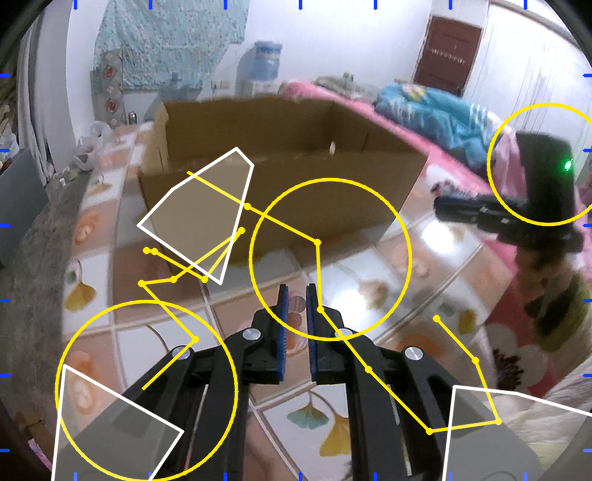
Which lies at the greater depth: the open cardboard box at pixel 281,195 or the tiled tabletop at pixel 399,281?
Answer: The tiled tabletop.
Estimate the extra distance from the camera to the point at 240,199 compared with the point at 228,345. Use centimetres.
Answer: 9.7 cm.
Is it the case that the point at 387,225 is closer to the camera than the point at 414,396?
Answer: No.
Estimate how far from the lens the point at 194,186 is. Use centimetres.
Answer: 14.1 cm.
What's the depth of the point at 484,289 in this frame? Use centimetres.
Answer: 23.7 cm.
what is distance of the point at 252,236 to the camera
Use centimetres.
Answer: 20.6 cm.
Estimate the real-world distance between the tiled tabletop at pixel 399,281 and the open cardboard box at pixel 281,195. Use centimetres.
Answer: 16.6 cm.
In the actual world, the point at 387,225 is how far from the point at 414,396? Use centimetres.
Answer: 28.0 cm.
